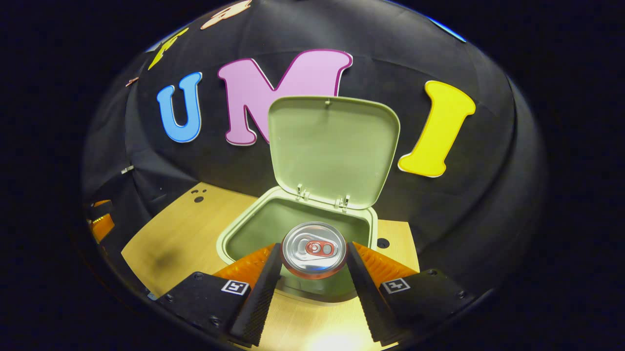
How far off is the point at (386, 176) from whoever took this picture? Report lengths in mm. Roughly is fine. about 212 mm
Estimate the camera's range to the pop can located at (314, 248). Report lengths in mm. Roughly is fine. about 121 mm
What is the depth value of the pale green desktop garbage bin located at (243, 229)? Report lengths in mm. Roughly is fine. about 222 mm
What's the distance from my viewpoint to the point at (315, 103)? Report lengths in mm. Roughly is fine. about 184 mm
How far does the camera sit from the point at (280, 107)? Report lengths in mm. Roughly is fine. about 205 mm
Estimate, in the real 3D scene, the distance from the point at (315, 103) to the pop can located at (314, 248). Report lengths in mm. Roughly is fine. about 192 mm
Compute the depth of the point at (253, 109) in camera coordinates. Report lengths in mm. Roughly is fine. about 341 mm
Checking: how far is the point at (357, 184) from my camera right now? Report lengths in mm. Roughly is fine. about 242 mm
